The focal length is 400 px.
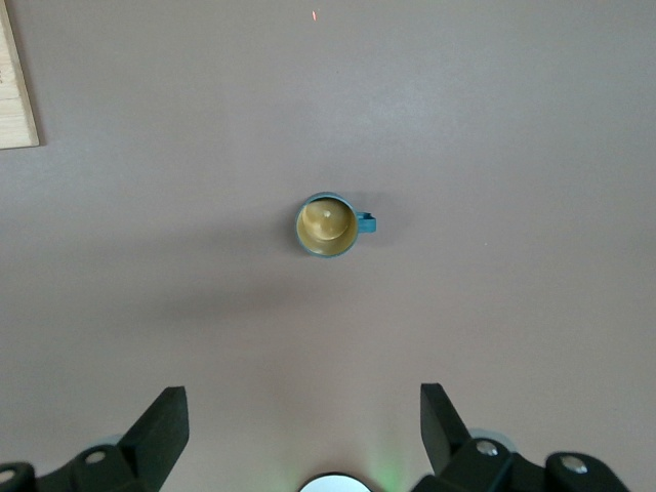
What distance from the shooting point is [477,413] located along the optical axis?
674mm

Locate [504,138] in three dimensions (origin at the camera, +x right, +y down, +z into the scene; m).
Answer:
(0.254, -0.158, 0.574)

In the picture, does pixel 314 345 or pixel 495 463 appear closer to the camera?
pixel 495 463

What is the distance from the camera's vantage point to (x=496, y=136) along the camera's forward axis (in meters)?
0.574

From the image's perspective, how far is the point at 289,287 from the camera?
62.6cm

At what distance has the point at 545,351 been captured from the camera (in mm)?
648

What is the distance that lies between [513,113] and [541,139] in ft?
0.193

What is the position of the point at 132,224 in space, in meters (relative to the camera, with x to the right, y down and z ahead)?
(-0.303, -0.035, 0.604)

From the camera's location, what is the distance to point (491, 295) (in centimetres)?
62.7

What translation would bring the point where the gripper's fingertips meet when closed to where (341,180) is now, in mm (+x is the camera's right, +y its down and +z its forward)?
(27, -159, 425)

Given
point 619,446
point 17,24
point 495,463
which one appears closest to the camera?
point 495,463

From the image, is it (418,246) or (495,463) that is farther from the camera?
(418,246)

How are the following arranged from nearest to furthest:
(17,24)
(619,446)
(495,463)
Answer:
(495,463) → (17,24) → (619,446)

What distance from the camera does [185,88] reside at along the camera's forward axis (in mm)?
560

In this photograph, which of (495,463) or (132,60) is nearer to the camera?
(495,463)

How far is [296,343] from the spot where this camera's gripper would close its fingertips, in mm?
495

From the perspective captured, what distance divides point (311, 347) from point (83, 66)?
53.5cm

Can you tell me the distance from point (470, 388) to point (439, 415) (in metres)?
0.606

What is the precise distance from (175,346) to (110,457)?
1.932 ft

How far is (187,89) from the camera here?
0.561m

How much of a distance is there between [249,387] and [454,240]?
1.357ft

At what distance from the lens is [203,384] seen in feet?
2.181

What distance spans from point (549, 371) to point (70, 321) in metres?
0.794

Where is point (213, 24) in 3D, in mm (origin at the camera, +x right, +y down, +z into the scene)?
(-161, -308, 542)

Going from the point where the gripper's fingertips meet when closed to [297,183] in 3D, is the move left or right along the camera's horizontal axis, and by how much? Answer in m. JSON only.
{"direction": "left", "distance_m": 0.038}

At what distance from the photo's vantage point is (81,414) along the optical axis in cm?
67.8

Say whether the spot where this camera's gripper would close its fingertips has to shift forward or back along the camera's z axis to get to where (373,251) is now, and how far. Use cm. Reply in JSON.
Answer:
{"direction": "forward", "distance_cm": 44.9}
